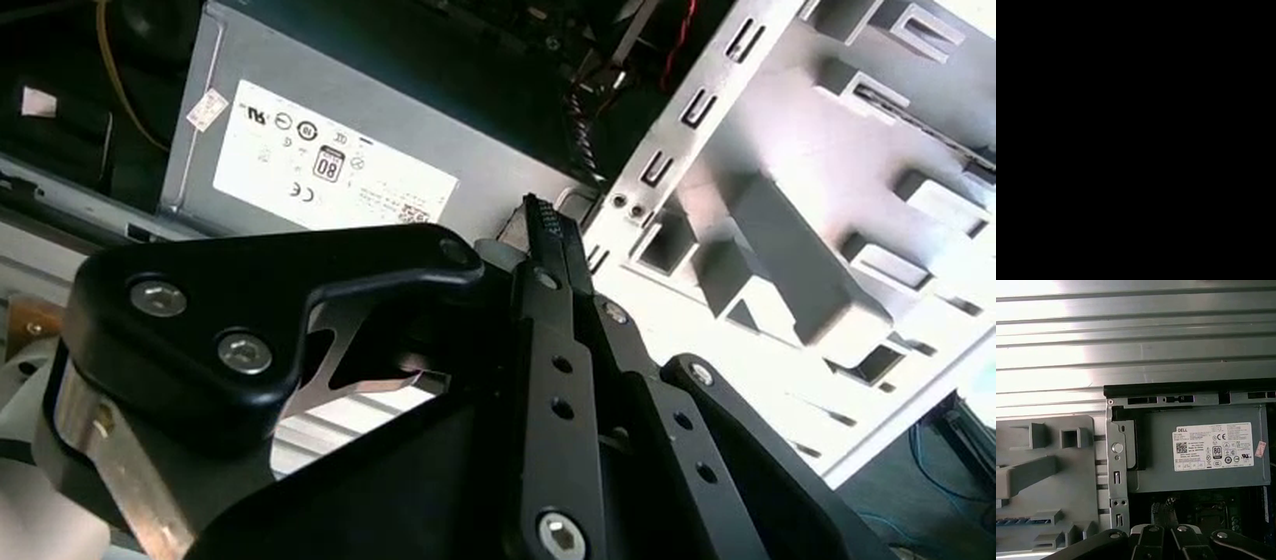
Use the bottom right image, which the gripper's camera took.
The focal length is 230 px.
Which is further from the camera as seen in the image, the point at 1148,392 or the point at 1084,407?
the point at 1084,407

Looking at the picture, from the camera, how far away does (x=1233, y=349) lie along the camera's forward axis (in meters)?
0.378

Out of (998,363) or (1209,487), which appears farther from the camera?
(998,363)

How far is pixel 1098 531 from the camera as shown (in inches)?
14.57

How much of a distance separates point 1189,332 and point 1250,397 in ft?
0.703

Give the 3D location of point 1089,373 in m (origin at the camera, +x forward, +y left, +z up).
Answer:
(0.386, 0.076, 0.076)

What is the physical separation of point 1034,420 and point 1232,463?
30.8cm

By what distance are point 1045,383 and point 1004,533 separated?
24.9 centimetres

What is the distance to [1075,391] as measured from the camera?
385mm

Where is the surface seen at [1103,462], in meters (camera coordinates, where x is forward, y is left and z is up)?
(0.379, 0.053, -0.069)

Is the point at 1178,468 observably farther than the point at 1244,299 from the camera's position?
No

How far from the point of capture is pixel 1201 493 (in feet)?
1.157

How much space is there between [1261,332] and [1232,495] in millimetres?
274

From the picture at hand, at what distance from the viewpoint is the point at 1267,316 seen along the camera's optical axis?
37.7 cm

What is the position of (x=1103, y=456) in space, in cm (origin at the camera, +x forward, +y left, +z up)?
(37.9, 5.2, -5.8)

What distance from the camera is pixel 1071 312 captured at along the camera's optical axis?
1.284 ft

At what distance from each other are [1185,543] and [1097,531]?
0.316 m

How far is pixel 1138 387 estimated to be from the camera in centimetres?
21.1

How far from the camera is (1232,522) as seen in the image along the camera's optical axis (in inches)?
13.72

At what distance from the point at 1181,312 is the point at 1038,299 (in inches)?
9.44

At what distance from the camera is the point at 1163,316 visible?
15.16 inches
